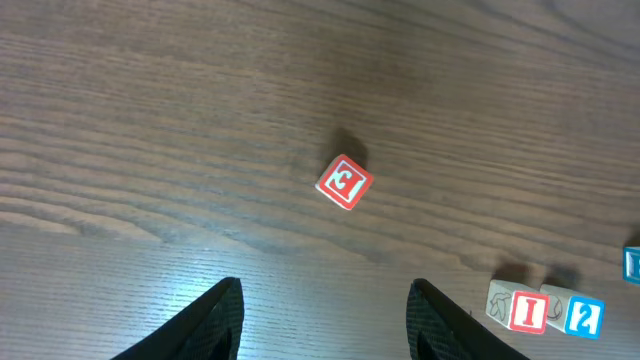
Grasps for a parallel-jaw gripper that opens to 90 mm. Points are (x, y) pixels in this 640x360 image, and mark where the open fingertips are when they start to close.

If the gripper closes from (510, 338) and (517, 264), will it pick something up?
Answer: Yes

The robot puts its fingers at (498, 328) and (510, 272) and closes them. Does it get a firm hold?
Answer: Yes

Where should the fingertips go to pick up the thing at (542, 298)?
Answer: [[506, 261], [507, 341]]

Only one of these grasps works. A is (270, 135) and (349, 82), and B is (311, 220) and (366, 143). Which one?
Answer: B

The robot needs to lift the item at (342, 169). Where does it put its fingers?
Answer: [[312, 162], [367, 202]]

